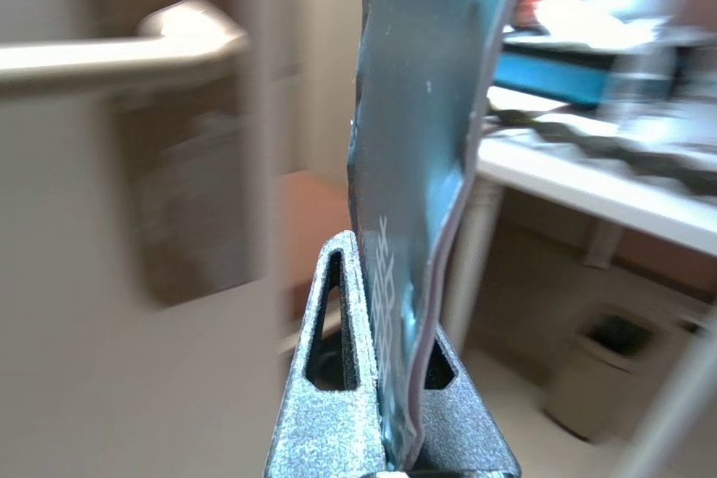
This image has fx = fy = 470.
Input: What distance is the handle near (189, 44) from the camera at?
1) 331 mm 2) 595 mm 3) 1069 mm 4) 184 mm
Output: 4
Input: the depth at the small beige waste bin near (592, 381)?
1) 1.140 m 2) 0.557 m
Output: 1
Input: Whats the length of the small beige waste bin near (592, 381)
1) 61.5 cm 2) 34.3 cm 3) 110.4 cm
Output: 2
